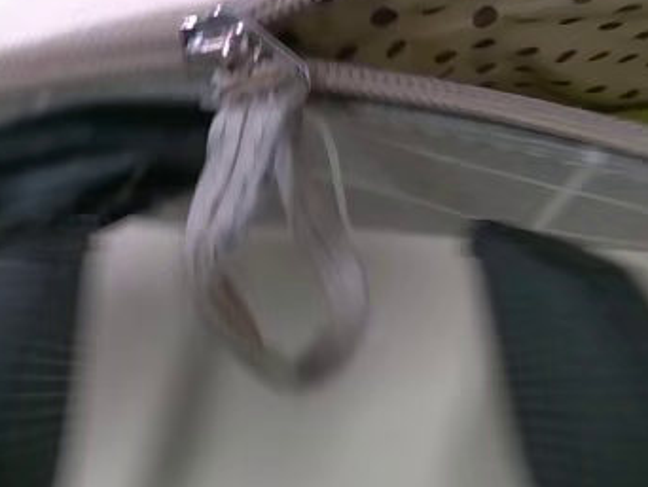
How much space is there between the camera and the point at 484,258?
0.327 feet

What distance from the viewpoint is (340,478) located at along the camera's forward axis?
171 millimetres

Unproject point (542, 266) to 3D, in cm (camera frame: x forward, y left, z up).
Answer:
(8.9, -2.4, -0.2)

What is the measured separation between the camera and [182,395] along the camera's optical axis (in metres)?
0.181

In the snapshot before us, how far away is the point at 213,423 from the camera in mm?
178

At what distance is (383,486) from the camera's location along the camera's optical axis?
0.170m

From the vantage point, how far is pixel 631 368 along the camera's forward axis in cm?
7.4

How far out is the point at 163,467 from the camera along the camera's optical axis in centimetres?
17.3

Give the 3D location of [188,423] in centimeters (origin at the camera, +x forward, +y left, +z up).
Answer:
(17.8, 3.2, -4.2)

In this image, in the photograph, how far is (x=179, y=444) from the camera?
6.92 inches
